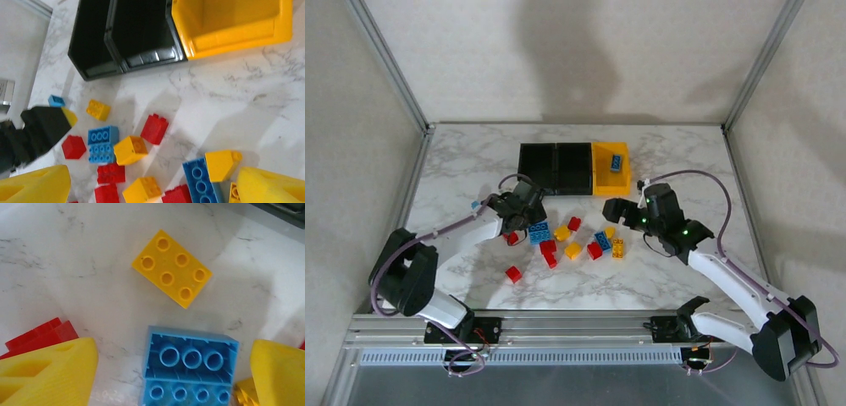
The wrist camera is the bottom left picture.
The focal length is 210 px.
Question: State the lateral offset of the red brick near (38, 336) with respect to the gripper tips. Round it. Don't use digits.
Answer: left: three inches

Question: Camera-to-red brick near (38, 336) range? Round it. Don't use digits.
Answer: five inches

